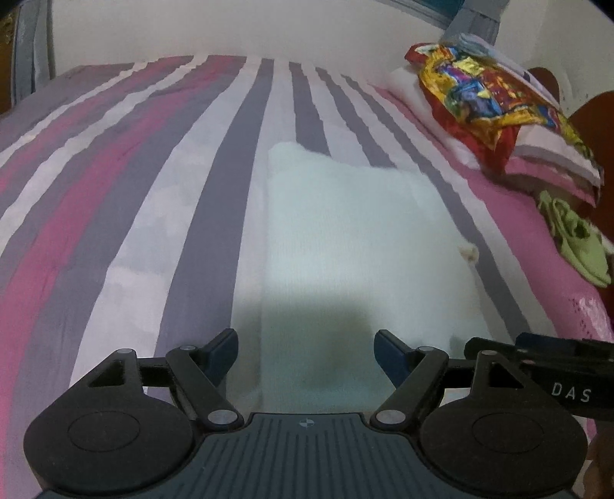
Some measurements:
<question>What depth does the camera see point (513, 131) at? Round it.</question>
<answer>Along the camera's viewing axis, point (513, 131) is 43 centimeters out.</answer>
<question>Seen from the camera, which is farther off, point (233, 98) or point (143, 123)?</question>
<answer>Of point (233, 98) and point (143, 123), the more distant from the viewpoint is point (233, 98).</answer>
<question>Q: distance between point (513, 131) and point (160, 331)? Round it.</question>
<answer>The real-world distance between point (513, 131) and point (160, 331) is approximately 67 centimeters.</answer>
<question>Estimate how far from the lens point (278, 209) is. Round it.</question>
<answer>The estimated depth of point (278, 209) from the camera is 26 centimeters.</answer>
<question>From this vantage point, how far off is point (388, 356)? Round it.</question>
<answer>The distance between the lens and point (388, 356) is 13 centimeters.</answer>
